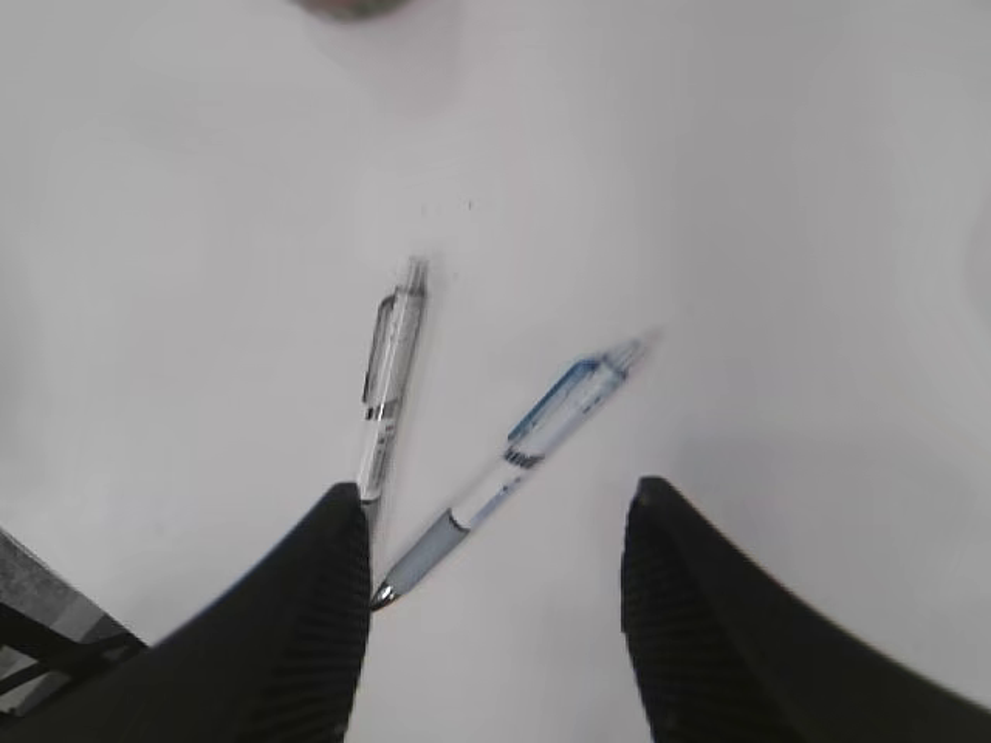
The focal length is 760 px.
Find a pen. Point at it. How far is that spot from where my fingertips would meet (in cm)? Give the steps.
Where the fingertips would meet: at (492, 502), depth ≈ 12.1 cm
Pen: at (400, 310), depth ≈ 27.0 cm
Ahead = object depth - fingertip depth = 27.0 - 12.1 = 14.9 cm
Right of the fingertips ≈ -3.4 cm
Down from the fingertips ≈ -3.7 cm
Straight-line distance = sqrt(ahead^2 + right^2 + down^2) = sqrt(14.9^2 + (-3.4)^2 + (-3.7)^2) = 15.7 cm
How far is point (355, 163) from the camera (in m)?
0.277
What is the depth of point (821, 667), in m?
0.070
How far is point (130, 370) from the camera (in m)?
0.315
